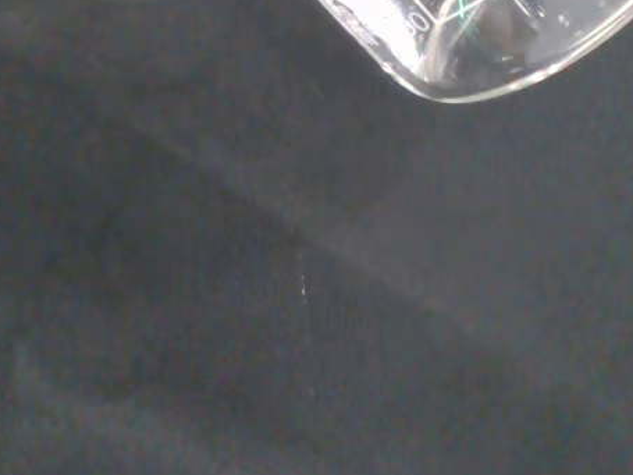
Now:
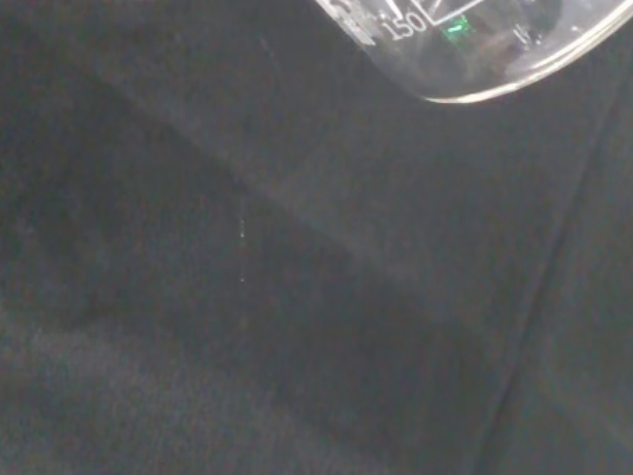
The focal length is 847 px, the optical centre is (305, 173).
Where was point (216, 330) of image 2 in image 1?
[279, 400]
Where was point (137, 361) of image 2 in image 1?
[190, 435]
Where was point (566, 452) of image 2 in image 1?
out of view
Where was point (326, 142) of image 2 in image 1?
[391, 189]
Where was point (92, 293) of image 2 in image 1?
[137, 358]
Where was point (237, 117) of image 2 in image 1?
[288, 165]
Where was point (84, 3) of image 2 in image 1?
[117, 55]
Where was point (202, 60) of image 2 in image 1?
[246, 107]
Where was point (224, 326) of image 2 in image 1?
[288, 395]
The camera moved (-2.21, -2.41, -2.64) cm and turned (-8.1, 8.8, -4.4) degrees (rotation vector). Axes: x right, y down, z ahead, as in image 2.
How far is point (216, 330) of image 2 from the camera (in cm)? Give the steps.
In image 1: (279, 400)
Lens distortion: small
With the camera's turn undone = (279, 400) rotated by (8.1, -8.8, 4.4) degrees = (137, 271)
Shift in x = 137 − 216 = -79 px
Pixels from centre = 137 − 305 = -168 px
Depth = (focal length × move right − pixels from centre × move ahead) ÷ shift = (847 × (-2.21) − (-168) × (-2.64)) ÷ (-79) = (-1871.87 − 443.52) ÷ (-79) = -2315.39 ÷ (-79) = 29.3 cm
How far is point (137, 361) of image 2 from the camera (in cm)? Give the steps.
In image 1: (190, 435)
Lens distortion: small
With the camera's turn undone = (190, 435) rotated by (8.1, -8.8, 4.4) degrees = (44, 301)
Shift in x = 44 − 137 = -93 px
Pixels from centre = 44 − 305 = -261 px
Depth = (focal length × move right − pixels from centre × move ahead) ÷ shift = (847 × (-2.21) − (-261) × (-2.64)) ÷ (-93) = (-1871.87 − 689.04) ÷ (-93) = -2560.91 ÷ (-93) = 27.5 cm
